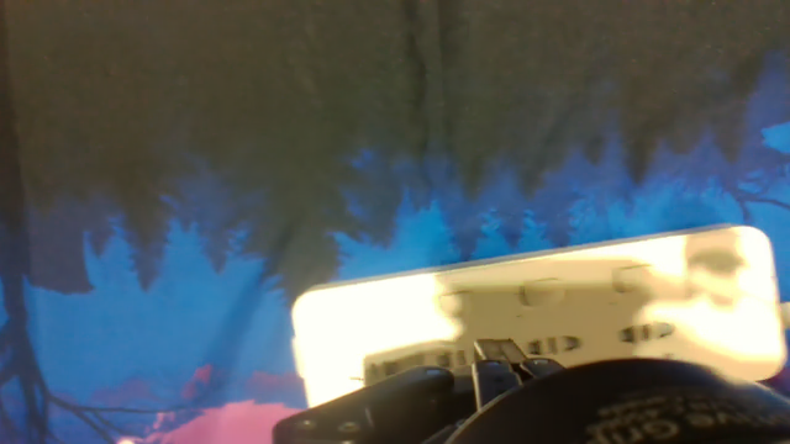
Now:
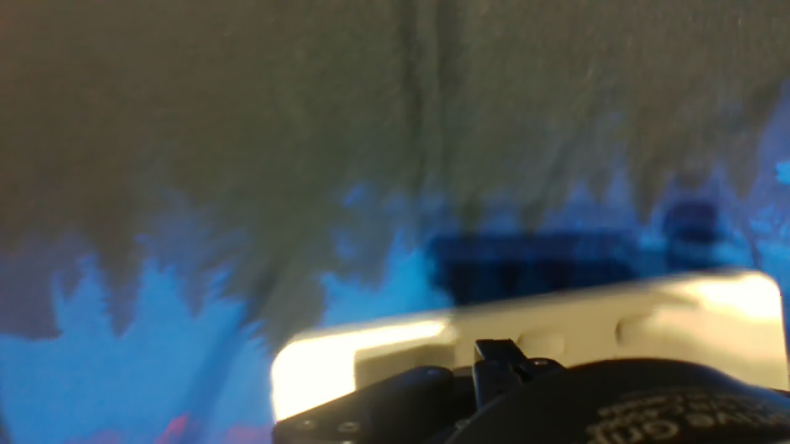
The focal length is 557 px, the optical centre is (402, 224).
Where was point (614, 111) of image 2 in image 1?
[608, 80]
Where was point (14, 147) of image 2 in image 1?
[54, 115]
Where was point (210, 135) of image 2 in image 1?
[233, 103]
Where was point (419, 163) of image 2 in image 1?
[424, 129]
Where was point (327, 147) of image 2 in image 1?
[340, 114]
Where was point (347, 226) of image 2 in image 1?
[357, 188]
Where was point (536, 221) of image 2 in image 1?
[534, 183]
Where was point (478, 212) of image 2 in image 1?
[480, 175]
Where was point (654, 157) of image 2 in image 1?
[647, 122]
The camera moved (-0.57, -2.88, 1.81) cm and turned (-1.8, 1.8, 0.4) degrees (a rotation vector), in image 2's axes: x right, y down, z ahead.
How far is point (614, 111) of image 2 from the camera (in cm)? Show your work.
In image 1: (608, 80)
Lens distortion: small
Corrected for the turn = (608, 80) rotated by (1.8, -1.8, -0.4) degrees = (589, 62)
Parallax in y = 62 − 111 = -49 px
Pixels from centre = 62 − 224 = -162 px
Depth = (focal length × move down − pixels from centre × move ahead) ÷ parallax = (557 × (-2.88) − (-162) × 1.81) ÷ (-49) = (-1604.16 − (-293.22)) ÷ (-49) = -1310.94 ÷ (-49) = 26.8 cm
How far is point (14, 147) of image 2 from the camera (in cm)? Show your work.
In image 1: (54, 115)
Lens distortion: small
Corrected for the turn = (54, 115) rotated by (1.8, -1.8, -0.4) degrees = (26, 97)
Parallax in y = 97 − 147 = -50 px
Pixels from centre = 97 − 224 = -127 px
Depth = (focal length × move down − pixels from centre × move ahead) ÷ parallax = (557 × (-2.88) − (-127) × 1.81) ÷ (-50) = (-1604.16 − (-229.87)) ÷ (-50) = -1374.29 ÷ (-50) = 27.5 cm
